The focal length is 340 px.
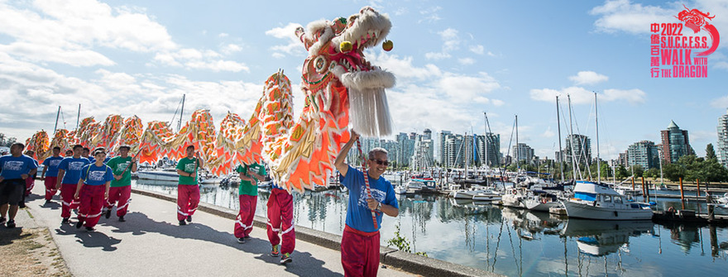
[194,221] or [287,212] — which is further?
[194,221]

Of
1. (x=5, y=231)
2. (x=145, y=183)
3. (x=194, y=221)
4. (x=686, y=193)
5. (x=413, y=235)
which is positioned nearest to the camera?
(x=5, y=231)

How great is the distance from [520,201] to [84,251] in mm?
27585

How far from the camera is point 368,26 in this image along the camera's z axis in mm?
2541

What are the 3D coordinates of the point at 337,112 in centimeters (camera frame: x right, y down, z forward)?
(-22, -22, 286)

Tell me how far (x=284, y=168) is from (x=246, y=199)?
271 cm

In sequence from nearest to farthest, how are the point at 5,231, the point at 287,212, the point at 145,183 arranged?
the point at 287,212 → the point at 5,231 → the point at 145,183

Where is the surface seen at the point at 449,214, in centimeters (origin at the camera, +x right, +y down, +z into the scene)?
(585, 520, 2305)

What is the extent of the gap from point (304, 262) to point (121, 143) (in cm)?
871

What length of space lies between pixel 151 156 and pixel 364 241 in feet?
26.9

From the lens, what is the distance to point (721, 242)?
16266mm

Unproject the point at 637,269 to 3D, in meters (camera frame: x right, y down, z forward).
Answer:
(9.54, 4.59, 11.76)

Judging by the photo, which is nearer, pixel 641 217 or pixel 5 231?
pixel 5 231

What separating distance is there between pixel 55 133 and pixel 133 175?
34725mm

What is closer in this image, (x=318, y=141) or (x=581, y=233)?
(x=318, y=141)

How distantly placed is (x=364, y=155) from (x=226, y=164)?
421 centimetres

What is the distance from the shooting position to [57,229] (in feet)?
19.2

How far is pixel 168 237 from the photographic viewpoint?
5.55 meters

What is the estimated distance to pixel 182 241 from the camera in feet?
17.3

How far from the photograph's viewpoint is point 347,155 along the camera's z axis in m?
2.81

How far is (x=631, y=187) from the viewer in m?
47.9

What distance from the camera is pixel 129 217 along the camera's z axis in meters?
7.34

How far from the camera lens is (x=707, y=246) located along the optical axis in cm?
1558
